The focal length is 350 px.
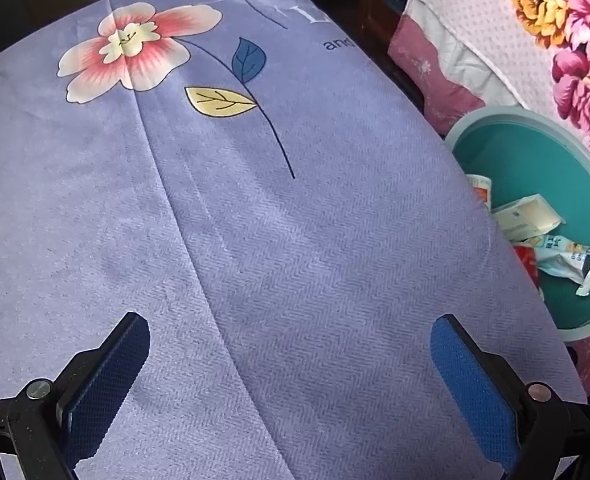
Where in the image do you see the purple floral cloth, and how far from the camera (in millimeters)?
[212, 222], 185 millimeters

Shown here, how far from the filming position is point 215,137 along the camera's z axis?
8.21 inches

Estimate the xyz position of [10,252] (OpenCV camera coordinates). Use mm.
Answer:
(-189, 11, 177)

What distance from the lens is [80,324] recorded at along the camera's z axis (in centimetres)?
16.0

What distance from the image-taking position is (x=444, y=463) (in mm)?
131

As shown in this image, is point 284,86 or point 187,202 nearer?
point 187,202

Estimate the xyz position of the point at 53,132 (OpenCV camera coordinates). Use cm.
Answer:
(-19.1, -8.2, 21.9)

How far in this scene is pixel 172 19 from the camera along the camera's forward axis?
0.905 ft

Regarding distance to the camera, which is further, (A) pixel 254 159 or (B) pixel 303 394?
(A) pixel 254 159

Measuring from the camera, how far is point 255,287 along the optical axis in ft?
0.559

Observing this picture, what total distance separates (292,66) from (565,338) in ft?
0.978

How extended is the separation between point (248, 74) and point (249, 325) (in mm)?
178

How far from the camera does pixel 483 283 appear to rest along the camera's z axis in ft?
0.553

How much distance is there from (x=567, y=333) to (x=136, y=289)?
30.2 cm

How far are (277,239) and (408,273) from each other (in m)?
0.070

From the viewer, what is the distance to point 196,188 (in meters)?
0.195

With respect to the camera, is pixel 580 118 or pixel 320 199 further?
pixel 580 118

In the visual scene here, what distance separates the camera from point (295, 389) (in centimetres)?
15.0
